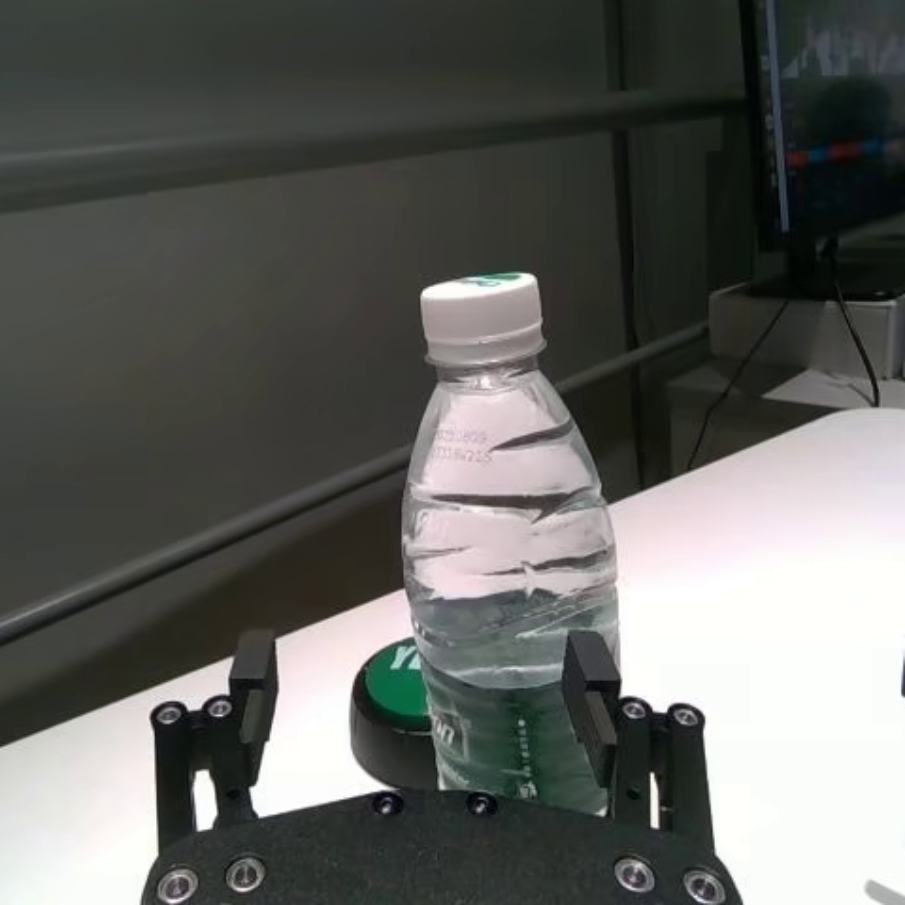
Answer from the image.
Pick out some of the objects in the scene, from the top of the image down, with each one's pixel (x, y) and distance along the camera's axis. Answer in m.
clear plastic water bottle: [510, 540]; 0.191 m
green and black button: [391, 740]; 0.321 m

